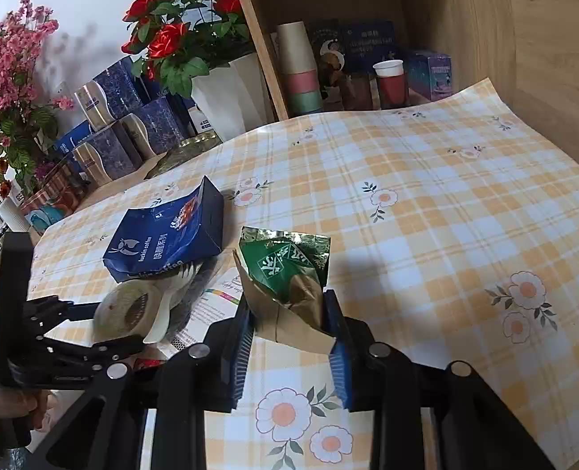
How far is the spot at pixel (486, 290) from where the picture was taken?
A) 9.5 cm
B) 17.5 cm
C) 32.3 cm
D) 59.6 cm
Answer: B
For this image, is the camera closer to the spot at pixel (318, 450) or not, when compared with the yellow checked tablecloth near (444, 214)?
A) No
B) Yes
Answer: B
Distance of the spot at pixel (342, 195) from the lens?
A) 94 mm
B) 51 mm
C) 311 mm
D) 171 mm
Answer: C
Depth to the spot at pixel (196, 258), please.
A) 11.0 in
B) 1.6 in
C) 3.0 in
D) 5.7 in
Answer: A
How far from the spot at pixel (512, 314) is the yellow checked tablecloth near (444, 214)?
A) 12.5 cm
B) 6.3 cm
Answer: A
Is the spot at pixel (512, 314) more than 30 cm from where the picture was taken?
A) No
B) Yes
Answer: A
